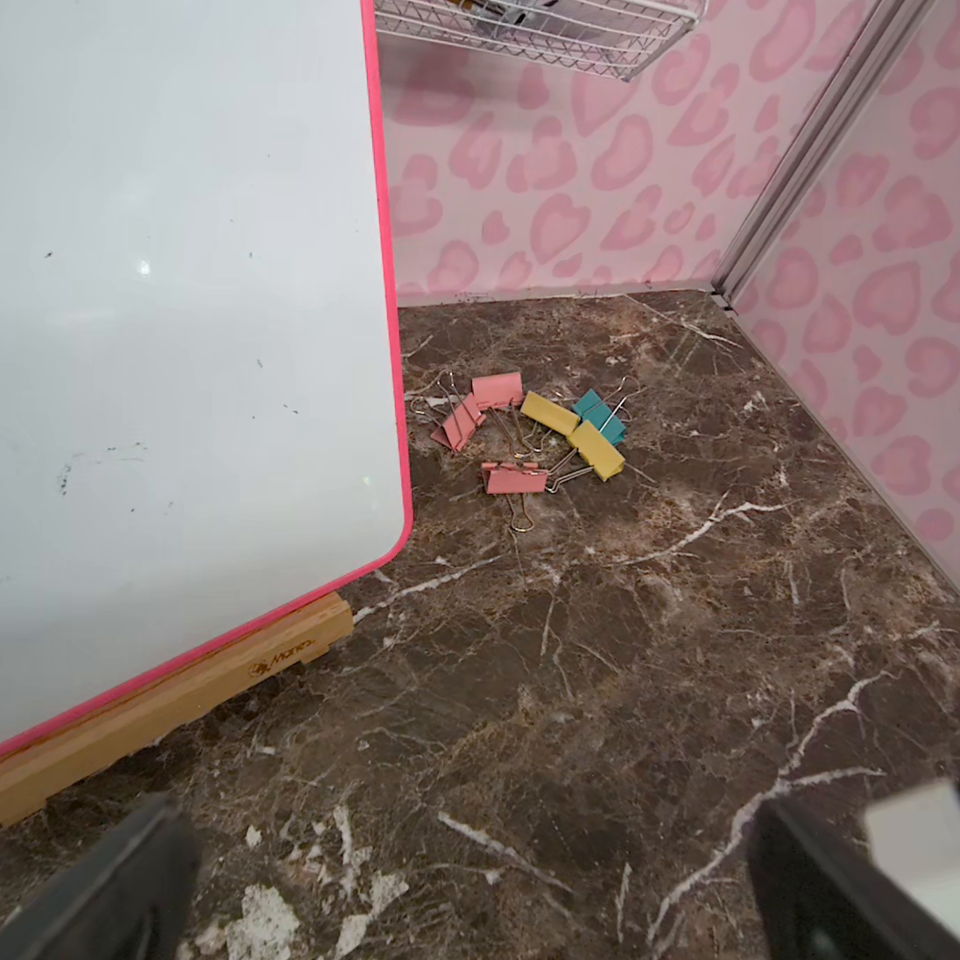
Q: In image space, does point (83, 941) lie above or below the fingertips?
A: Below.
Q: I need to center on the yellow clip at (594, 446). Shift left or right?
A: Right.
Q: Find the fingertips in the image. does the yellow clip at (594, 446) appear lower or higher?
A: Higher.
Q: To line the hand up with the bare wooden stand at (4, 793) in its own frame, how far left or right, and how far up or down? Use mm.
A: Left: 198 millimeters, down: 130 millimeters.
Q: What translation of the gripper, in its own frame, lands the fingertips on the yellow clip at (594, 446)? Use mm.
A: Right: 105 millimeters, down: 110 millimeters, forward: 413 millimeters.
